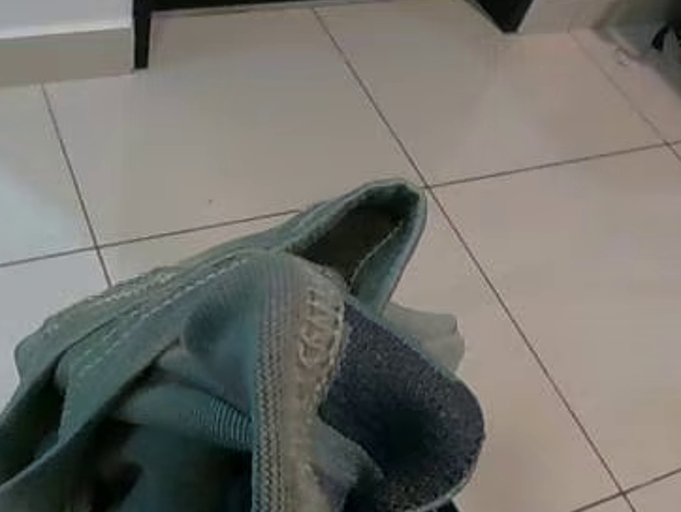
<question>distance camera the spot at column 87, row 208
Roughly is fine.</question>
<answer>It's roughly 1000 millimetres from the lens.</answer>
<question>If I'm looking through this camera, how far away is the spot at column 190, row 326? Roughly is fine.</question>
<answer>Maybe 96 millimetres.</answer>
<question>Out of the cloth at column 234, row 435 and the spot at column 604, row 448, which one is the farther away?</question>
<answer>Farther: the spot at column 604, row 448</answer>
